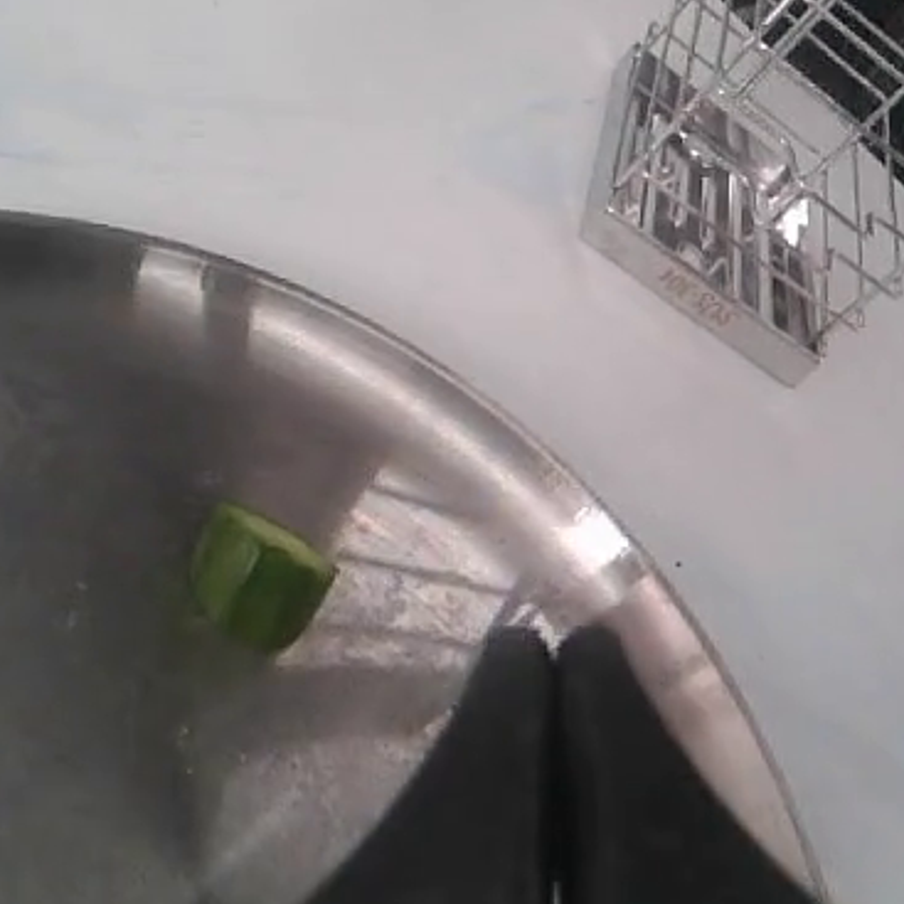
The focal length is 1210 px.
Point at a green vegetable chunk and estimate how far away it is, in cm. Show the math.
Location: (262, 575)
Edge pixels: (194, 549), (313, 614)
Span in pixels = sqrt((313 - 194)**2 + (614 - 549)**2) = 136 px
Physical span ~ 2.5 cm
Depth = focal length * physical span / span in pixels = 1210 * 2.5 / 136 = 22.2 cm
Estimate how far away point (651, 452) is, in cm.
35.9
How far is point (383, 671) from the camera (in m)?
0.244
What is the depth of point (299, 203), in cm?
33.3
